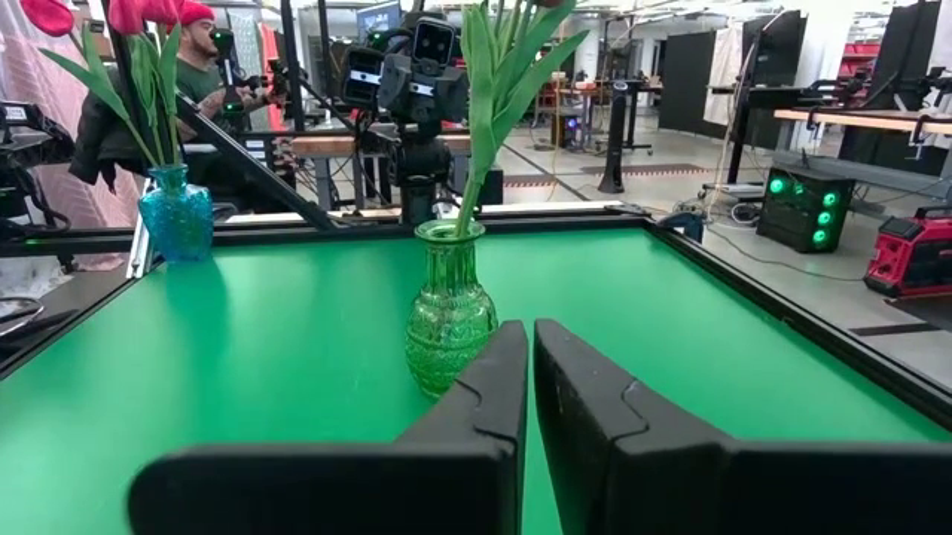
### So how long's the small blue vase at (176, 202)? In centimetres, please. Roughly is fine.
13

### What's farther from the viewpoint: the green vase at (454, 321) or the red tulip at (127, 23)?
red tulip

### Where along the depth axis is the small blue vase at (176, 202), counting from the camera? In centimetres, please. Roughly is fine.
63

